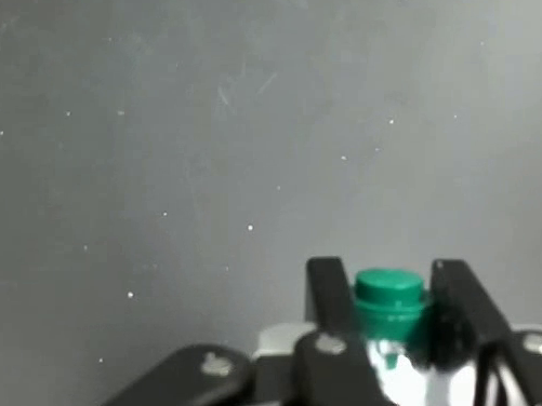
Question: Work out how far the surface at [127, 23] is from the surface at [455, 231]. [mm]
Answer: 172

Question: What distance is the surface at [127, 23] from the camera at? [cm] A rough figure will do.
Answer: 35

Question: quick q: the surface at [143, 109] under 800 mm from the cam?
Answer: Yes.

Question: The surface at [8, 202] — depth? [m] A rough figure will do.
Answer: 0.32

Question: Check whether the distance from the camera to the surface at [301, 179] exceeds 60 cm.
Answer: No.

